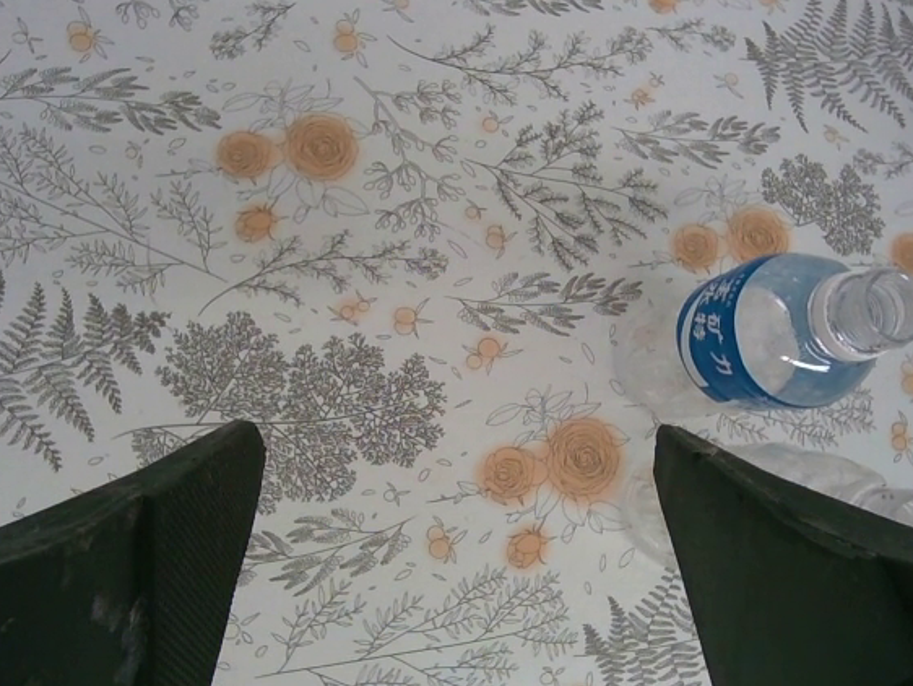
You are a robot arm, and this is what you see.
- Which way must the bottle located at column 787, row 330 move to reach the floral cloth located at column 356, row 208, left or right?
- Left.
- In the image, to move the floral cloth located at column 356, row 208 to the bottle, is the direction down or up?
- Down.
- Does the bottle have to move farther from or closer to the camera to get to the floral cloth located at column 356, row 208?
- Farther.
